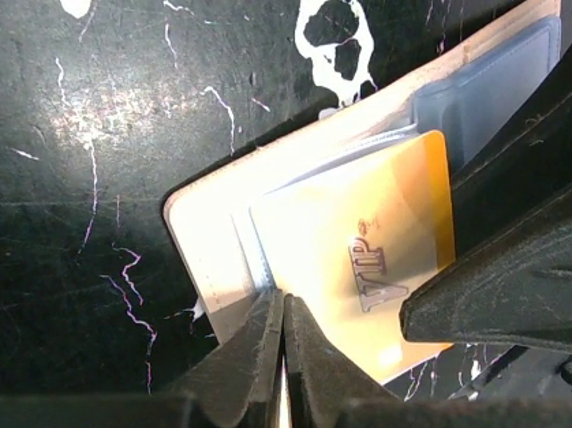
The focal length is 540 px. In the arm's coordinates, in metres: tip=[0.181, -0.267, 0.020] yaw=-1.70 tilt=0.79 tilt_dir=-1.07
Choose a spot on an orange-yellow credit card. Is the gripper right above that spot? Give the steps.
Orange-yellow credit card: pixel (355, 235)
Going straight down, the gripper lands at: (268, 296)
Gap right in the picture ≈ 0.019 m
Gap up in the picture ≈ 0.019 m
Picture right, in the arm's axes = (cos(yaw), sin(yaw)) = (cos(-1.70), sin(-1.70)) = (-0.129, -0.992)
Picture up, in the arm's axes = (-sin(yaw), cos(yaw)) = (0.992, -0.129)
Move = gap right · picture right + gap up · picture up = 0.019 · (-0.129, -0.992) + 0.019 · (0.992, -0.129) = (0.016, -0.021) m
New position = tip + move = (0.181, -0.267) + (0.016, -0.021) = (0.197, -0.288) m
Distance to move = √(0.016² + (-0.021)²) = 0.026 m
Lined up (within 0.02 m)? 0.026 ≥ 0.02, so no
